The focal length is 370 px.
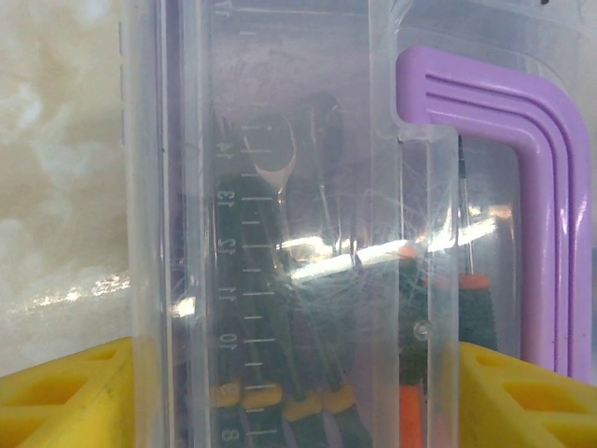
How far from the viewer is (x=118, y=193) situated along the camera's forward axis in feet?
0.604

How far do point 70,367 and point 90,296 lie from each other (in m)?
0.122

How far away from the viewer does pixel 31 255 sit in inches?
6.87

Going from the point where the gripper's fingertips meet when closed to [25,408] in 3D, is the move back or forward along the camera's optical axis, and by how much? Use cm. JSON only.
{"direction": "back", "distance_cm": 3.3}

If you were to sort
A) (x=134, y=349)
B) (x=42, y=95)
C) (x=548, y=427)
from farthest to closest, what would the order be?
(x=42, y=95), (x=134, y=349), (x=548, y=427)

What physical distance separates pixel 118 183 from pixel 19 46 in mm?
76

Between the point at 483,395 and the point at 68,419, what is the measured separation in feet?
0.259

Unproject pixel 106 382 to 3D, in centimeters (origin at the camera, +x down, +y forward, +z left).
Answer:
(3.1, 7.3, 3.7)

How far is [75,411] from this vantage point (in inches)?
2.55

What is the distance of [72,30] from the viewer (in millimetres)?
176

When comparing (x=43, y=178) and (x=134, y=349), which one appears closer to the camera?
(x=134, y=349)

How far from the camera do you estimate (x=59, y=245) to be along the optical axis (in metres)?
0.178

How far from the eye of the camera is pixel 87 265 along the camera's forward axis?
0.596 ft

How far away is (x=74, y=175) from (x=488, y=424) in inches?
7.56

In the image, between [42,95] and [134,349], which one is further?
[42,95]

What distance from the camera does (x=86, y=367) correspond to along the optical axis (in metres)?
0.075

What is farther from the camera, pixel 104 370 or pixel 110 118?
pixel 110 118

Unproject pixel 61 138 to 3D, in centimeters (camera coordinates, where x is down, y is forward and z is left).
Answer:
(-4.3, 17.7, 11.3)

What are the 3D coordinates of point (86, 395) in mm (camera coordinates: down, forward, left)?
(32, 68, 39)

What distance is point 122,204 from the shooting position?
18.5 centimetres

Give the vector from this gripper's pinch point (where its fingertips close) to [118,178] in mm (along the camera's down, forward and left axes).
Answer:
(-59, 90, 88)

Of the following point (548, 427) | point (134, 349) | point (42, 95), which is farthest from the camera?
point (42, 95)

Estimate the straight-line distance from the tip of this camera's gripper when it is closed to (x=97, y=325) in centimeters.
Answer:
13.5

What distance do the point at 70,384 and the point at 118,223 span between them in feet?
0.420

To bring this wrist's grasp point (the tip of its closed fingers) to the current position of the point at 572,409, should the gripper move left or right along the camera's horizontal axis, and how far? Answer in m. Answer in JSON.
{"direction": "right", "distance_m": 0.052}

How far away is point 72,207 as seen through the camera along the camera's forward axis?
179 millimetres

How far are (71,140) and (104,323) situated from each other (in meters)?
0.092
